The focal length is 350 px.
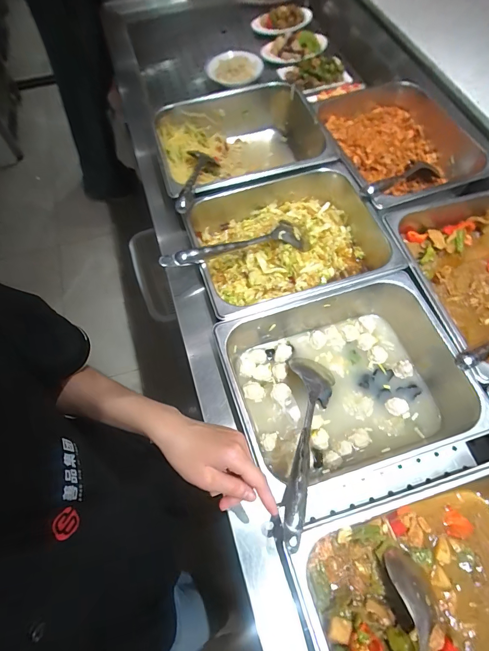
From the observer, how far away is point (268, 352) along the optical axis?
59.1 cm

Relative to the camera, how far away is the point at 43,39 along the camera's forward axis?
1968mm

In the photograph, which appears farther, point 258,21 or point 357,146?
point 258,21

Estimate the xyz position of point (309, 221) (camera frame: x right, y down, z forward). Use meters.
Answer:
(0.126, -0.201, 0.705)

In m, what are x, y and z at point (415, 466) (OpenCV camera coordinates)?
(0.255, 0.212, 0.527)

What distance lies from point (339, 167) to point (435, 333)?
1.157 ft

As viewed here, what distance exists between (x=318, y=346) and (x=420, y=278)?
0.629ft

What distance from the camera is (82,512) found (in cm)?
24.5

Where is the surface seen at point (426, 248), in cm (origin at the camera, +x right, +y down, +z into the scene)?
(32.3, -13.7, 65.0)

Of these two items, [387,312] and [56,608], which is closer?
[56,608]

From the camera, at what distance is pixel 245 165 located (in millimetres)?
822

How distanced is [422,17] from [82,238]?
5.260 ft

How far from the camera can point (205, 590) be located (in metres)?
0.887

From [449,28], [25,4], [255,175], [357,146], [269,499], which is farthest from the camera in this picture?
[25,4]

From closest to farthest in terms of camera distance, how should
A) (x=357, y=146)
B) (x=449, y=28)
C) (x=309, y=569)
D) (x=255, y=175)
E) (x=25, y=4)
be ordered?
1. (x=309, y=569)
2. (x=255, y=175)
3. (x=357, y=146)
4. (x=449, y=28)
5. (x=25, y=4)

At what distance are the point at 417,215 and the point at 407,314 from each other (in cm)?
21.4

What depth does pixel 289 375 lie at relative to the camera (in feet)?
1.848

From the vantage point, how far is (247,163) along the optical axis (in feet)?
2.697

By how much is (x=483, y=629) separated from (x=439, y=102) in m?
0.938

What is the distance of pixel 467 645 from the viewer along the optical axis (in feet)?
1.361

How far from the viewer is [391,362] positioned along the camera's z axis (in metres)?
0.585

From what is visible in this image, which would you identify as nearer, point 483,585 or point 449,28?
point 483,585

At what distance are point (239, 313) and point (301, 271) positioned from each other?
175 mm
